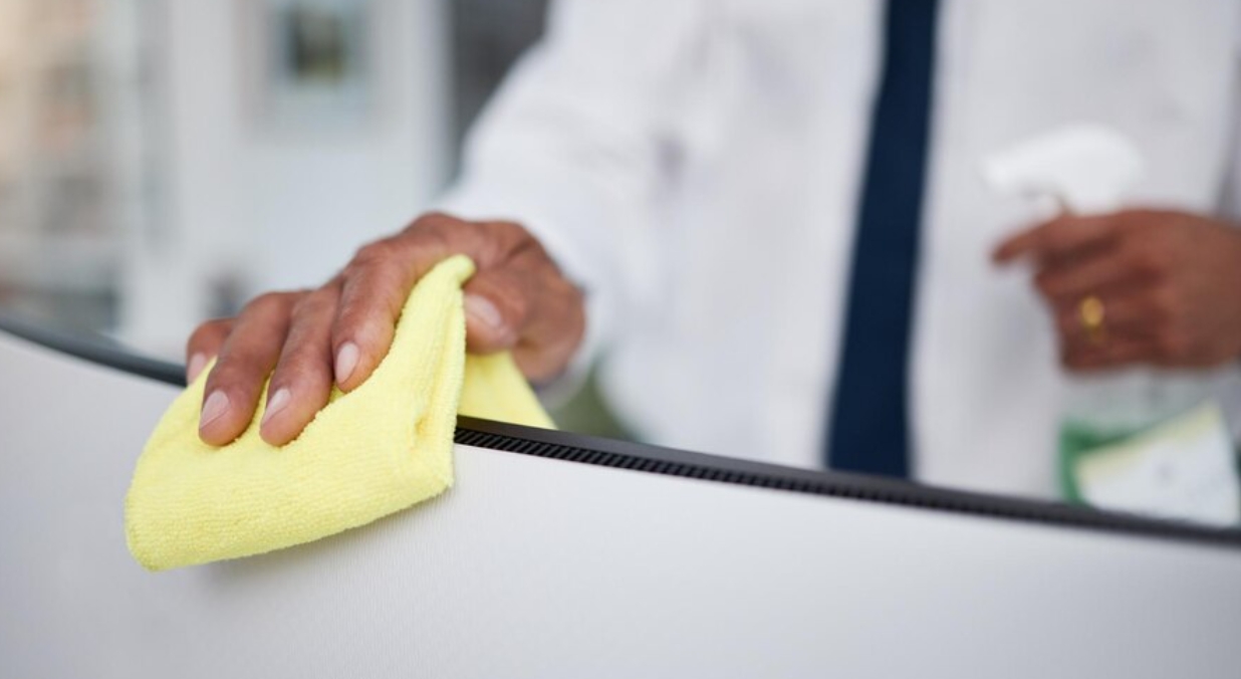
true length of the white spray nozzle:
3.8 inches.
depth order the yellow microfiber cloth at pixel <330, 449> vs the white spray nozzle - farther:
The white spray nozzle.
